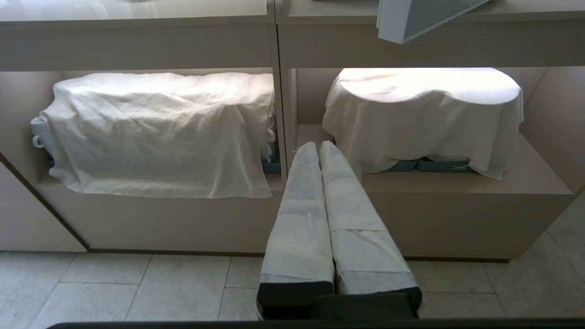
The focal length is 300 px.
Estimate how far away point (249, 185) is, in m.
0.90
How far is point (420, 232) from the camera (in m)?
1.02
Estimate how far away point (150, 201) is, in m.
0.97
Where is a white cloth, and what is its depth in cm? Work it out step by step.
Location: (407, 113)
Opposite edges: (323, 118), (518, 124)
Span in pixels = √((518 - 323)² + (124 - 118)²) = 195 px
True span ≈ 54.4 cm
Distance = focal length · true span / span in pixels = 300 · 54.4 / 195 = 83.7 cm
